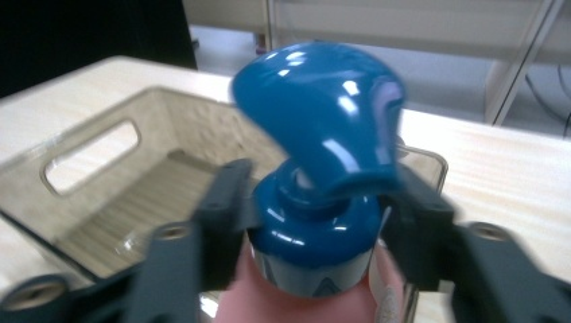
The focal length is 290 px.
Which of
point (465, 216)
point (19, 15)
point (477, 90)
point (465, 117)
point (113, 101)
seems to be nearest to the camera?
point (465, 216)

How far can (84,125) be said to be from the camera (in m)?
0.233

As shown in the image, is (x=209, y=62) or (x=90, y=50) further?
(x=209, y=62)

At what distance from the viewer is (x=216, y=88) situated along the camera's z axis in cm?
44.5

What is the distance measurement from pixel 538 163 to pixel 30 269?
1.470 ft

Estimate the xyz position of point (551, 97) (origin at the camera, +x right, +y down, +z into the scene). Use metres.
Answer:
(1.421, -0.341, 1.552)

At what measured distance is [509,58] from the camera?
3.897 feet

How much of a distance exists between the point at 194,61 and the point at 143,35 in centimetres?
24.3

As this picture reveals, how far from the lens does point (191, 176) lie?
0.952ft

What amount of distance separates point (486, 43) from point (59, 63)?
1646mm

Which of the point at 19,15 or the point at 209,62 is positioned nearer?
the point at 19,15

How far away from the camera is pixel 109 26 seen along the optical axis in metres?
1.184

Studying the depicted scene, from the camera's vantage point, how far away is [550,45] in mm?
1109

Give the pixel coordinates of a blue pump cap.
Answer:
(317, 135)

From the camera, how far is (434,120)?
34.5cm

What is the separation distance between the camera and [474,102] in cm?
156.2

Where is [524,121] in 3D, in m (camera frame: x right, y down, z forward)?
(1.161, -0.192, 1.409)

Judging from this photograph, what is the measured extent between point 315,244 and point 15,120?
1.687ft
